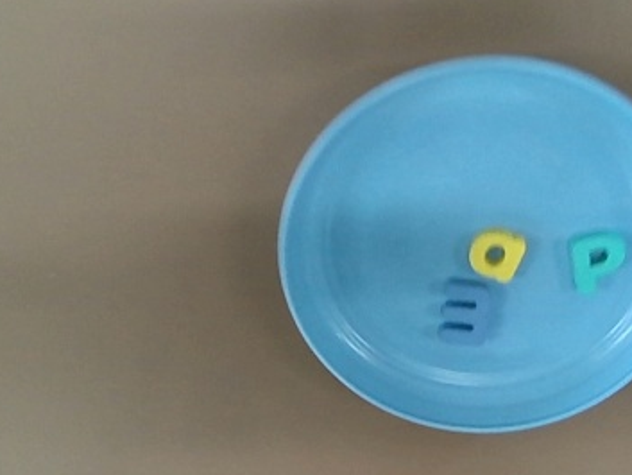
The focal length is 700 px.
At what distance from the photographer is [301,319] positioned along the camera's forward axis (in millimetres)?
350

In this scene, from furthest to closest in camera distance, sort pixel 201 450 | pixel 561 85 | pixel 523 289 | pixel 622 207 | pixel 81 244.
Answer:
pixel 201 450, pixel 81 244, pixel 523 289, pixel 622 207, pixel 561 85

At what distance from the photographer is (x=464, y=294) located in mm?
349

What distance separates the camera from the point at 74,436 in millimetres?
435

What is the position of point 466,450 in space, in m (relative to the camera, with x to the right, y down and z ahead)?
(0.089, 0.126, 0.399)

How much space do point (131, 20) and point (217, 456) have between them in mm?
254

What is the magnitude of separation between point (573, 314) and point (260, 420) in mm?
190

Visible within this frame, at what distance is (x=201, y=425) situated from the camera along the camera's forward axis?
41.8cm

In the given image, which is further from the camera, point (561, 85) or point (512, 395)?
point (512, 395)

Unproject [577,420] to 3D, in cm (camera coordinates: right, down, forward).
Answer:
(14.9, 10.4, 38.0)

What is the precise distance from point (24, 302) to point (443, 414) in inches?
9.54

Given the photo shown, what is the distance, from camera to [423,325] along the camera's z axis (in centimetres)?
36.1

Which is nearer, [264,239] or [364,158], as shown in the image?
[364,158]

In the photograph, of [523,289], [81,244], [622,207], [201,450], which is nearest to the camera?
[622,207]

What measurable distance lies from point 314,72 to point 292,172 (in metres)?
0.050

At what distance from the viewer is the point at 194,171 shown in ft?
1.165

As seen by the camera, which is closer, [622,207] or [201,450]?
[622,207]

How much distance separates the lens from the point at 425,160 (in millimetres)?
329

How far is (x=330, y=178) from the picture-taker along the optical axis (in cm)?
33.0

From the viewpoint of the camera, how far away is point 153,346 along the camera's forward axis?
40.1 centimetres

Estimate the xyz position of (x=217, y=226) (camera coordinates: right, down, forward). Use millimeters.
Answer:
(-51, -5, 365)

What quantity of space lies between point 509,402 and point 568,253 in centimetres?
8.7

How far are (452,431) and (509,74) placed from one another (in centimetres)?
20.6
